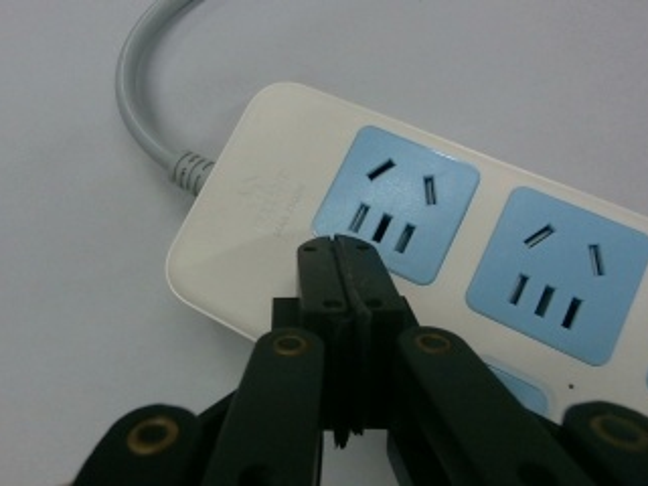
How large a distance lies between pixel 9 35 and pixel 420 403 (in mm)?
216

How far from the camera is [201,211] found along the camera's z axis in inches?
4.74

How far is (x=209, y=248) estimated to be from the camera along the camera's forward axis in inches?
4.65

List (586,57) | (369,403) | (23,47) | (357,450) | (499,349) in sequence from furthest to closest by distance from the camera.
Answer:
1. (23,47)
2. (586,57)
3. (357,450)
4. (499,349)
5. (369,403)

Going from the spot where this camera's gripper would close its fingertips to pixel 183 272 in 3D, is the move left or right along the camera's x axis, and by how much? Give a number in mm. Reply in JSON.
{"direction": "left", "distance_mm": 41}

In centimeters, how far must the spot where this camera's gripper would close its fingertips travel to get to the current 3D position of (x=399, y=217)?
2.2

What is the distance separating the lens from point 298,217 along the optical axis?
0.386ft

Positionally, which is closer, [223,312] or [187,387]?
[223,312]

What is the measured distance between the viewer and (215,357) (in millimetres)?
141

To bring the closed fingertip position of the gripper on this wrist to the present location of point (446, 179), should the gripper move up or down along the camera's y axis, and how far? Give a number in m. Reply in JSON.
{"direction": "up", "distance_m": 0.024}

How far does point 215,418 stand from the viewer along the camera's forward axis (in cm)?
6.2

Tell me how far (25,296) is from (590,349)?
0.175 metres

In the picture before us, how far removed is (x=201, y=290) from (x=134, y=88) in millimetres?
86

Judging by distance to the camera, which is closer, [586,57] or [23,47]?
[586,57]

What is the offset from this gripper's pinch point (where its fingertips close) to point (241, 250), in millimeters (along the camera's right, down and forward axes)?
(-25, -6, 3)

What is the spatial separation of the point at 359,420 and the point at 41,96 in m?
0.175

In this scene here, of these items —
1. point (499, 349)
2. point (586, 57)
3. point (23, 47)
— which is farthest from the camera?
point (23, 47)

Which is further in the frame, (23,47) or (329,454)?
(23,47)

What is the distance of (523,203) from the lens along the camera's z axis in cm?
11.3

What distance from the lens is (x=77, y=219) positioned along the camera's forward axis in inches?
6.12

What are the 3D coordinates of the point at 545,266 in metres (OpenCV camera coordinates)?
(0.053, 0.006, 0.109)

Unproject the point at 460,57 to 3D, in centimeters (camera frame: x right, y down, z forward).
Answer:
(4.8, -6.5, 15.7)

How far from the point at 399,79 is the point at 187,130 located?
0.079m

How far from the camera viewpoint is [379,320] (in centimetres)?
7.4

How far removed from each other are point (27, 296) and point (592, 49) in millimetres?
215

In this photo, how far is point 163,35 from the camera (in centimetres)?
17.1

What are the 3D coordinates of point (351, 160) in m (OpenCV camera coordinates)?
(0.007, -0.022, 0.120)
